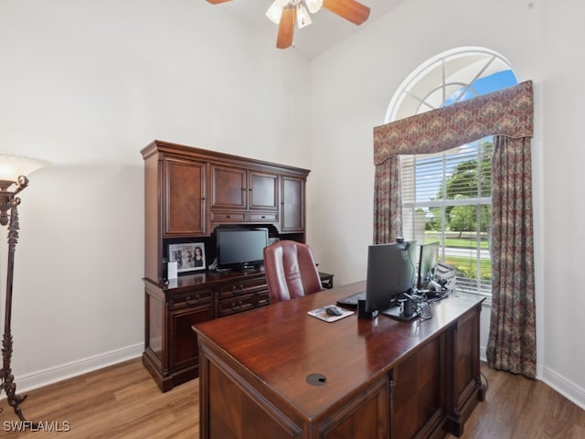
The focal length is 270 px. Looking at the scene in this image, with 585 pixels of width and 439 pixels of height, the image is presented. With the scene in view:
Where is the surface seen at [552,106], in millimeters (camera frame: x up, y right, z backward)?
(929, 2139, -2230)

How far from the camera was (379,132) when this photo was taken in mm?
3430

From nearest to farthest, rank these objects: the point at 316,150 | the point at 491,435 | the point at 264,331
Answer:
the point at 264,331 < the point at 491,435 < the point at 316,150

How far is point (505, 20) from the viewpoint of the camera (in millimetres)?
2523

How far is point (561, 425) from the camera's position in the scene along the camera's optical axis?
5.95 ft

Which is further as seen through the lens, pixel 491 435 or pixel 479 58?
pixel 479 58

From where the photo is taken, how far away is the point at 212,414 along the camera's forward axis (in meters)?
1.35

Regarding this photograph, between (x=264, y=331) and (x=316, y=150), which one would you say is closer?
(x=264, y=331)

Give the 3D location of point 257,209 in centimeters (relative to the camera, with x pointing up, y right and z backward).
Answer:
(11, -41, -312)

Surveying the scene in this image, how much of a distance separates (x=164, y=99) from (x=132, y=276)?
1903 mm

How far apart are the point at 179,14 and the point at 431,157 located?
3.32 meters

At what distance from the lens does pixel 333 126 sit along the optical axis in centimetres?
415

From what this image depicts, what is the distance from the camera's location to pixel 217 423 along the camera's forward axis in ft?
4.31

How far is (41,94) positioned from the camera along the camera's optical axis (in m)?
2.29

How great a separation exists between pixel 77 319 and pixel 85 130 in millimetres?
1717

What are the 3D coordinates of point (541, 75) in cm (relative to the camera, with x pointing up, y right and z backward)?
(122, 212, -230)

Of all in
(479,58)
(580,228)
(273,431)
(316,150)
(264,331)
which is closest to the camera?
(273,431)

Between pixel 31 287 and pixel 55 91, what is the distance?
1671 millimetres

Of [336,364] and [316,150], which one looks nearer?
[336,364]

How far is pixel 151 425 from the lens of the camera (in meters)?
1.82

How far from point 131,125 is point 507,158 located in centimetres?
359

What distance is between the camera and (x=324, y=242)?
421 centimetres

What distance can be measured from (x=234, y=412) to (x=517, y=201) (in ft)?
8.92
